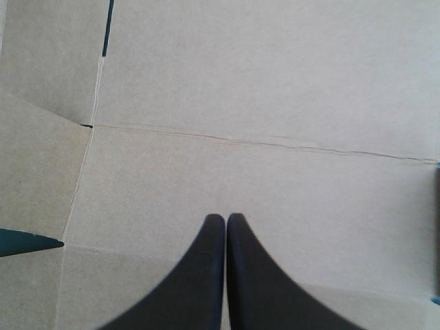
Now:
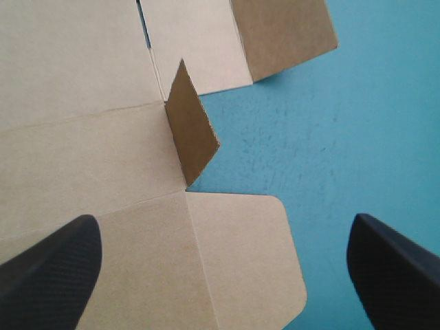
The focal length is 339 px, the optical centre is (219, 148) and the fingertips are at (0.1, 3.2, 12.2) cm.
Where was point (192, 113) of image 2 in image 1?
out of view
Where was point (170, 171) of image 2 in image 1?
[417, 264]
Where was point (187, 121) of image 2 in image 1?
out of view
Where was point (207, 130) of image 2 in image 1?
out of view
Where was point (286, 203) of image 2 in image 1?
out of view
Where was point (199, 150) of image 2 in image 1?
out of view
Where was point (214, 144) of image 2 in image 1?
out of view
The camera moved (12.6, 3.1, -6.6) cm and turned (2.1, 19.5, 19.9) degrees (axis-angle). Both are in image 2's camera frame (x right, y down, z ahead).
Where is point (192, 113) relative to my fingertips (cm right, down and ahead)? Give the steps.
In image 1: out of view, so can't triangulate
Depth: about 28.0 cm
Right of the camera = (x - centre x) * depth / focal length = (192 - 219) * 28.0 / 339 = -2.2 cm
Down from the camera = (y - centre y) * depth / focal length = (113 - 148) * 28.0 / 339 = -2.9 cm
Offset = (right, down, depth) - fingertips = (-2.2, -2.9, 28.0) - (0.1, 3.2, 12.2) = (-2.3, -6.1, 15.8) cm
Is that point where the fingertips would close? no
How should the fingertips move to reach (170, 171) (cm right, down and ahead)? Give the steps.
In image 1: (417, 264)
Lens distortion: small
With the camera's turn undone = (417, 264) rotated by (-2.1, -19.5, -19.9) degrees = (311, 214)
Disparity in x = 311 - 170 = 141 px
Pixels from centre = 311 - 219 = 92 px
Depth = (focal length * move right - pixels from centre * move ahead) / disparity = (339 * 12.6 - 92 * (-6.6)) / 141 = (4271.4 - (-607.2)) / 141 = 4878.6 / 141 = 34.6 cm
Right of the camera = (x - centre x) * depth / focal length = (170 - 219) * 34.6 / 339 = -5.0 cm
Down from the camera = (y - centre y) * depth / focal length = (171 - 148) * 34.6 / 339 = 2.3 cm
Offset = (right, down, depth) - fingertips = (-5.0, 2.3, 34.6) - (0.1, 3.2, 12.2) = (-5.1, -0.9, 22.4) cm
Is that point where the fingertips would close? no
